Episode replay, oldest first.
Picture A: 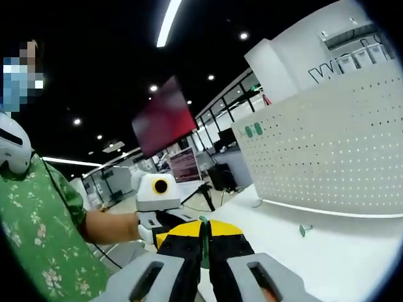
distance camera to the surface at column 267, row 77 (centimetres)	223
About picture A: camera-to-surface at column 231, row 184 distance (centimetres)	269
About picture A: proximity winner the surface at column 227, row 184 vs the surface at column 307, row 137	surface at column 307, row 137
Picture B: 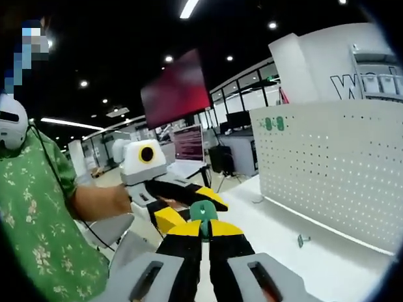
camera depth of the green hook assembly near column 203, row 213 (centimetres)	12
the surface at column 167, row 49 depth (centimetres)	227
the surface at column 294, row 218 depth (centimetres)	35
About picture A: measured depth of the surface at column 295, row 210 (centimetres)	38
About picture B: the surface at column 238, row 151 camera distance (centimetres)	247
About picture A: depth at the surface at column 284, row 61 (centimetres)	186
